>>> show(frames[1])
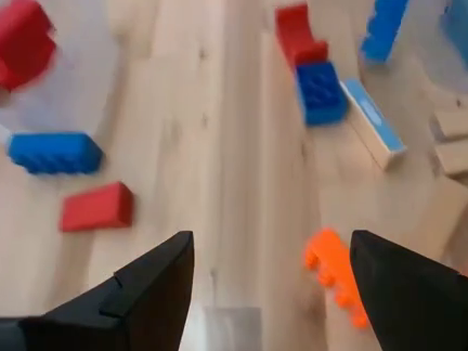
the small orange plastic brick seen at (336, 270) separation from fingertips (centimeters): 12.2
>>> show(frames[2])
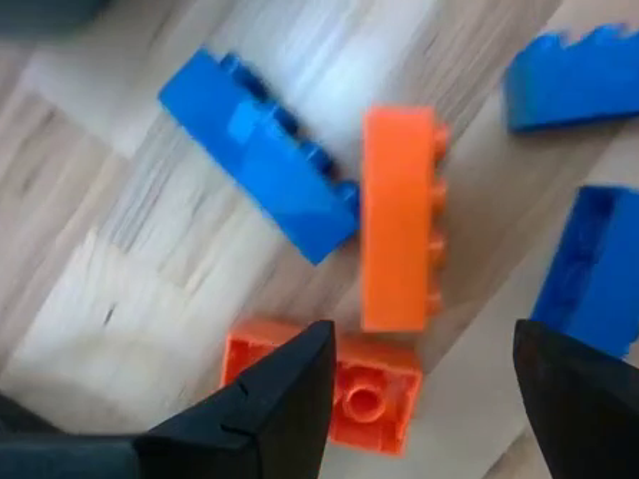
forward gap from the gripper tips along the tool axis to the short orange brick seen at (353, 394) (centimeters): 3.6
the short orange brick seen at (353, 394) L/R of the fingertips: left
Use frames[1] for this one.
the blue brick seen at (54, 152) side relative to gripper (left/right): left
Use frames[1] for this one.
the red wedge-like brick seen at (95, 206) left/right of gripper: left
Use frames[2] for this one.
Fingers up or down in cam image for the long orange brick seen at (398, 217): up
